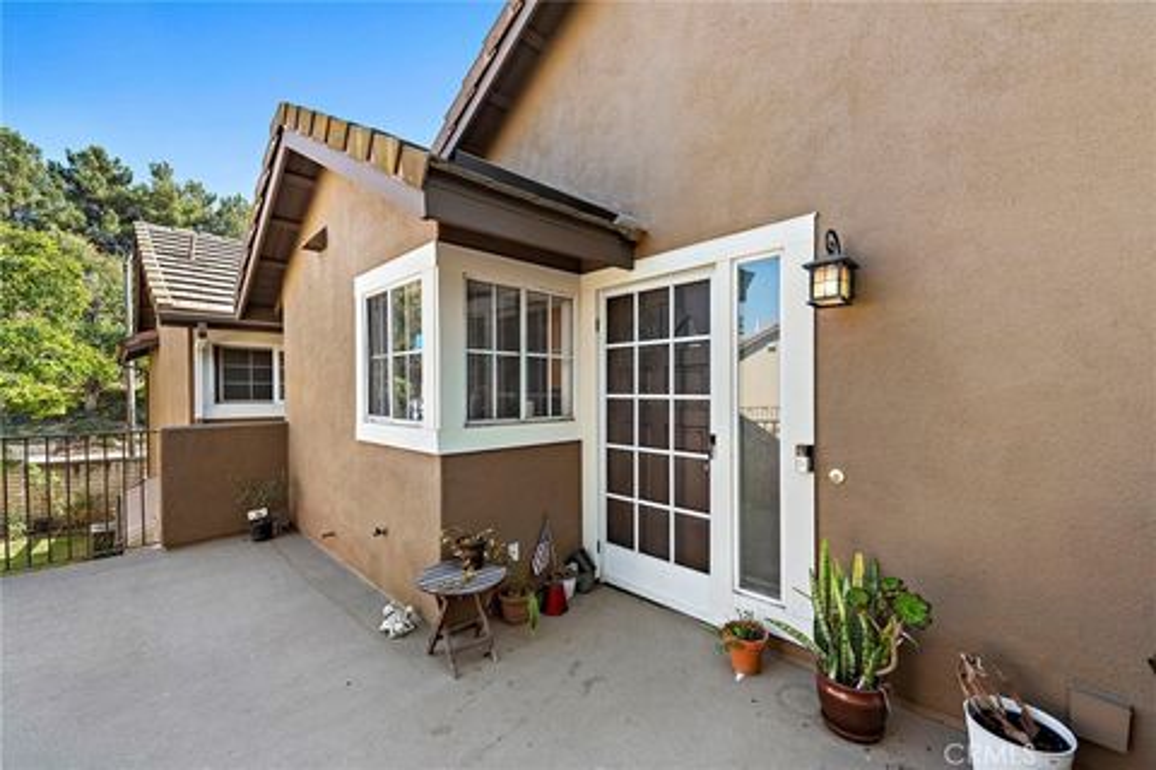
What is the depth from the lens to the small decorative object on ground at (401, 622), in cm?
349.8
